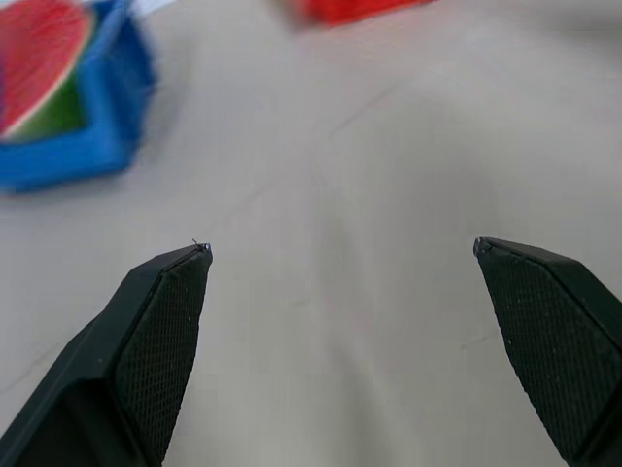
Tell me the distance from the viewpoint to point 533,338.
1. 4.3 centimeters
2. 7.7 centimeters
2.
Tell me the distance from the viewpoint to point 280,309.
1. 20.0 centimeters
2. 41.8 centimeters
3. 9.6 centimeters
1.
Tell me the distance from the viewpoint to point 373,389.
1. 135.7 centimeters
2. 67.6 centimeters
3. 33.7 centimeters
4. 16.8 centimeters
4.
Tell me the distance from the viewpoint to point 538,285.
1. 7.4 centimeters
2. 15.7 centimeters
1.
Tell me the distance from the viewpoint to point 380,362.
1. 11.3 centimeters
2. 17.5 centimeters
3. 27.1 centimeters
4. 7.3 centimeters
2.
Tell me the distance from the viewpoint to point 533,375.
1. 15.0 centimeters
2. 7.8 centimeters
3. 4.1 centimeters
2.
